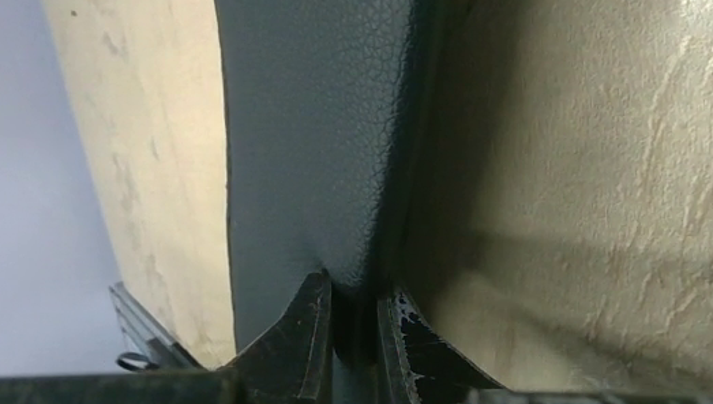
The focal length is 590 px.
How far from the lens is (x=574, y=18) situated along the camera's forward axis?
0.11 m

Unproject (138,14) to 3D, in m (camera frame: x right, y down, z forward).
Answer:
(-0.132, -0.113, 0.356)

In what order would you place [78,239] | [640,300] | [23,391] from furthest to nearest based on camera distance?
[78,239] → [640,300] → [23,391]

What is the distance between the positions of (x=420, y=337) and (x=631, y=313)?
0.162 feet

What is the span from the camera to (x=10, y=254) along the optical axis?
2.271 feet

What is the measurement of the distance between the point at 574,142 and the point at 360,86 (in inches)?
1.80

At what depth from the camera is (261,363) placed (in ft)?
0.29

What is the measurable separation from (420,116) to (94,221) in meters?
0.71

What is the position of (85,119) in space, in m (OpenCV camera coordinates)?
(-0.287, -0.088, 0.628)

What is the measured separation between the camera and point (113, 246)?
709 millimetres

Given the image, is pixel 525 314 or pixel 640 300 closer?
pixel 640 300

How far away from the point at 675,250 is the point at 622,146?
0.02m

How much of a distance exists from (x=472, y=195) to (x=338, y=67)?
4.8cm

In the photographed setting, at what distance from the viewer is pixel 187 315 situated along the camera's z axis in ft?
1.56

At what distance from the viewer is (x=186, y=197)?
380mm

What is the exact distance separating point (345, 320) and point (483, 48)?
0.226 ft

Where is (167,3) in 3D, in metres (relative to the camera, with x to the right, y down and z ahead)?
(-0.098, -0.103, 0.306)

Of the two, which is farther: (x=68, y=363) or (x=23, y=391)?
(x=68, y=363)

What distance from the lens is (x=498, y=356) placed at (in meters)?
0.16

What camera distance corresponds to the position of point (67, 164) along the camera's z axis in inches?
28.14

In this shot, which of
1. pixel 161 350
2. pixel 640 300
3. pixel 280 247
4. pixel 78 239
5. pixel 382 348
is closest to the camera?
pixel 382 348

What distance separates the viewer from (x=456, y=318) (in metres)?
0.17

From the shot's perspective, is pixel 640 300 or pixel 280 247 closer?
pixel 640 300
